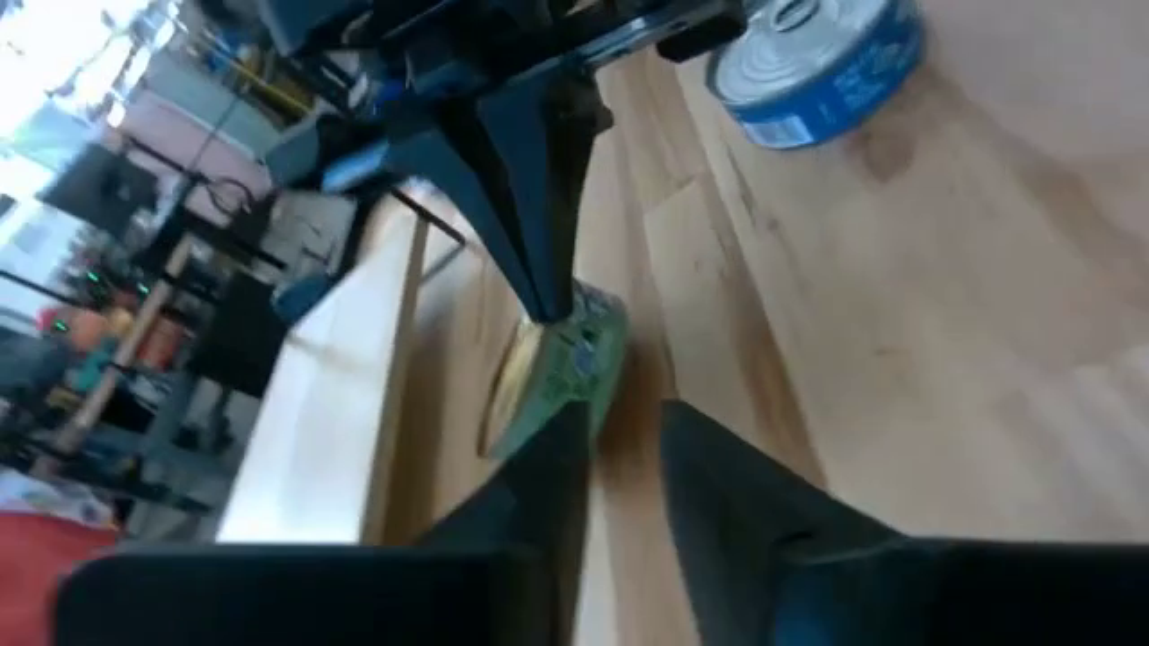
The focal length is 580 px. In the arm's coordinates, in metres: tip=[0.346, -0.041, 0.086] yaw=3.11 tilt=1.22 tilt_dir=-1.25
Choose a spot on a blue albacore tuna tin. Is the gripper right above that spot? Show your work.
Blue albacore tuna tin: pixel (823, 56)
Spot straight below the gripper: (852, 564)
Gap right in the picture ≈ 0.060 m, after correcting for the viewing angle (in raw pixels, the point is left of the landing spot)
Gap up in the picture ≈ 0.167 m
Picture right, in the arm's axes = (cos(yaw), sin(yaw)) = (cos(3.11), sin(3.11)) = (-1.000, 0.032)
Picture up, in the arm's axes = (-sin(yaw), cos(yaw)) = (-0.032, -1.000)
Move = gap right × picture right + gap up × picture up = 0.060 × (-1.000, 0.032) + 0.167 × (-0.032, -1.000) = (-0.065, -0.165) m
Goal = tip + move = (0.346, -0.041) + (-0.065, -0.165) = (0.281, -0.206) m
Length of the move = √((-0.065)² + (-0.165)²) = 0.177 m
Lined up (within 0.02 m)? 0.177 ≥ 0.02, so no
